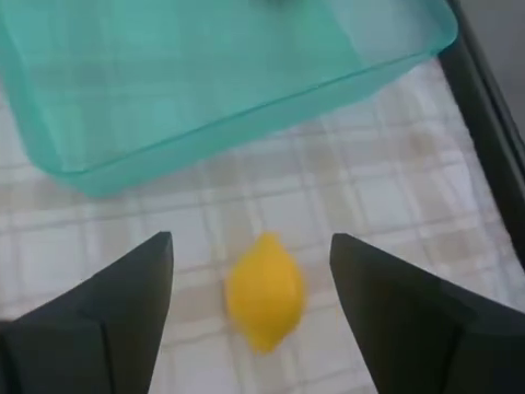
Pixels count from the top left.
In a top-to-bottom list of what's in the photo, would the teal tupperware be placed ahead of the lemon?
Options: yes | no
yes

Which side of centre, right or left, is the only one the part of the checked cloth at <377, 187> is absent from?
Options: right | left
left

